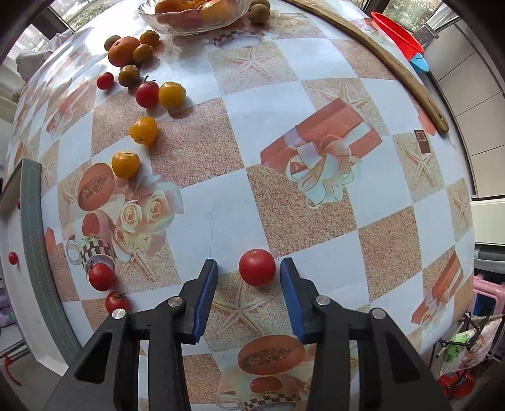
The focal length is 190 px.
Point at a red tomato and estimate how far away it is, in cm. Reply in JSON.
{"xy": [256, 267], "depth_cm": 11.0}
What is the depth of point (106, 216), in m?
0.13
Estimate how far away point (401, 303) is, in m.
0.12
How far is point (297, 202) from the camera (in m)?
0.13
